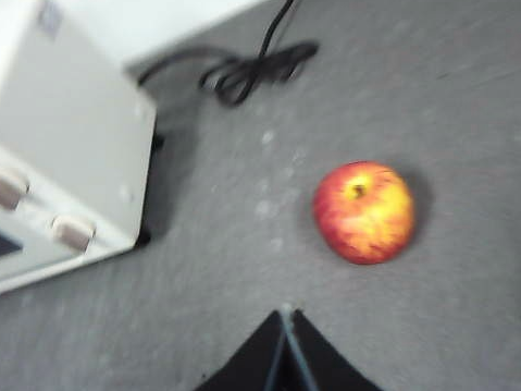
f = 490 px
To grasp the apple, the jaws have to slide right.
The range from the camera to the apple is 352 millimeters.
